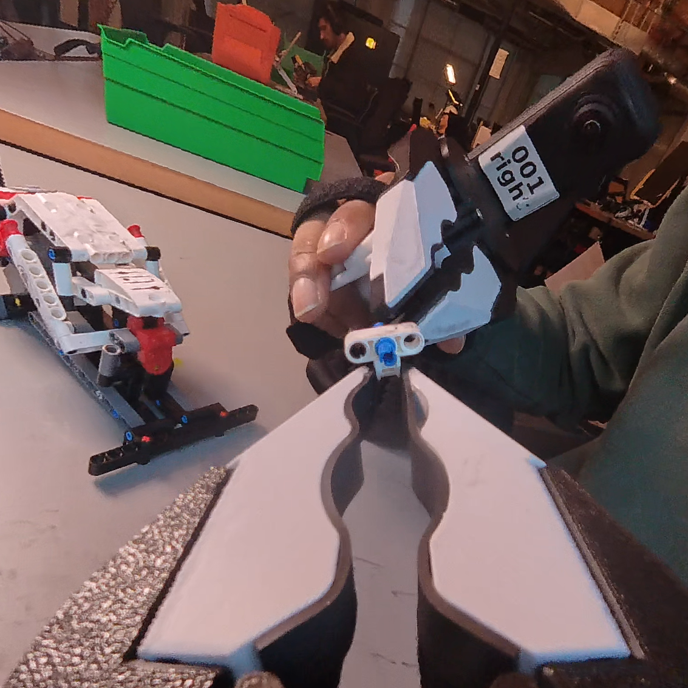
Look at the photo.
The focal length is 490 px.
1. Give me the depth of the point at x=521, y=527. (Unit: meters)
0.076 meters from the camera.
2. In three-dimensional space, how far apart are the point at x=447, y=458 and the point at x=655, y=375? (Unit: meters)
Looks like 0.258 meters.
3. Estimate the camera's range to the point at x=564, y=167. (Unit: meters)
0.248 meters.
